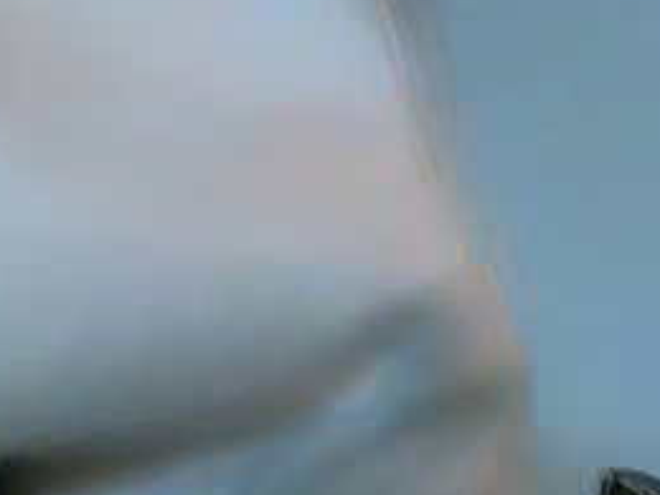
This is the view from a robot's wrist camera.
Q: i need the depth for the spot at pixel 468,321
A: 9.4 centimeters
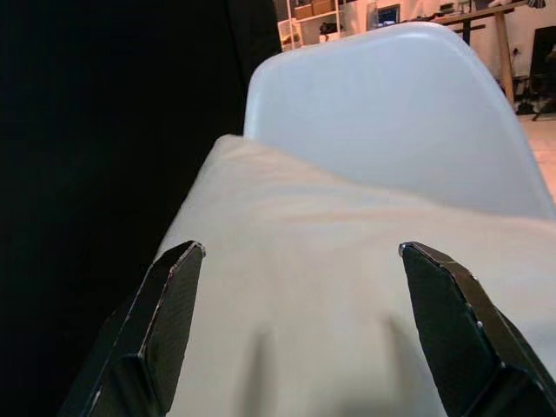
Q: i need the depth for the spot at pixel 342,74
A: 39.3 centimeters
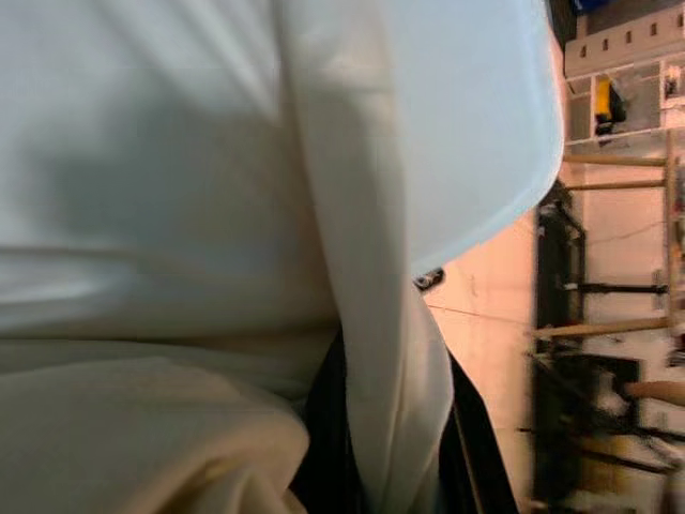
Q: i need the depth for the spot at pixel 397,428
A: 6.7 centimeters
